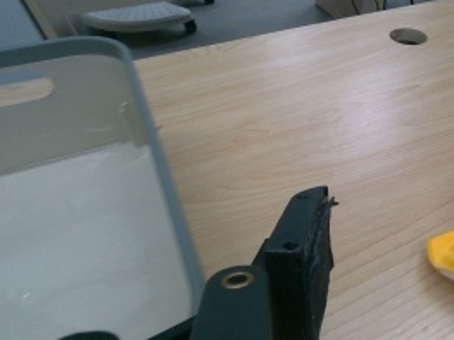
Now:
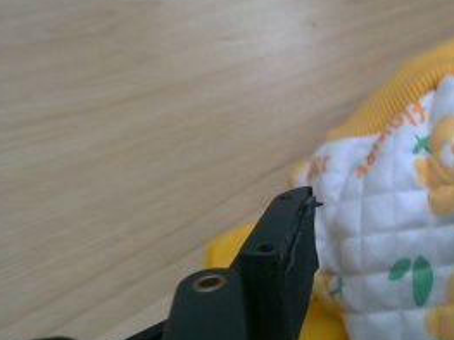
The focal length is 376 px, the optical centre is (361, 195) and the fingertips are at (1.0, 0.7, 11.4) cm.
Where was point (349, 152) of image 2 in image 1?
out of view
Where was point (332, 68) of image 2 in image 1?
out of view
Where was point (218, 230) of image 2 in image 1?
[421, 233]
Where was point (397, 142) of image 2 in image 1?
out of view
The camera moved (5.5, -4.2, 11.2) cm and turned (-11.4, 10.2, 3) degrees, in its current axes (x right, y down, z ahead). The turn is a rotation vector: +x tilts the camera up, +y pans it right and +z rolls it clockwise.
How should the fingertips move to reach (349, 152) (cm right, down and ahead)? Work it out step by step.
Match in image 1: out of view, so can't triangulate
Depth by eye ≈ 13.2 cm
Right of the camera = (x - centre x) × depth / focal length = (349 - 361) × 13.2 / 376 = -0.4 cm
Down from the camera = (y - centre y) × depth / focal length = (152 - 195) × 13.2 / 376 = -1.5 cm
Offset = (right, down, depth) - fingertips = (-0.4, -1.5, 13.2) - (1.0, 0.7, 11.4) = (-1.4, -2.2, 1.8) cm
If I closed now, would that point be between the fingertips? no
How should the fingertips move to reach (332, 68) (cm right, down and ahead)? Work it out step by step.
Match in image 1: out of view, so can't triangulate
Depth by eye ≈ 22.0 cm
Right of the camera = (x - centre x) × depth / focal length = (332 - 361) × 22.0 / 376 = -1.7 cm
Down from the camera = (y - centre y) × depth / focal length = (68 - 195) × 22.0 / 376 = -7.4 cm
Offset = (right, down, depth) - fingertips = (-1.7, -7.4, 22.0) - (1.0, 0.7, 11.4) = (-2.7, -8.1, 10.6) cm
If I closed now, would that point be between the fingertips? no
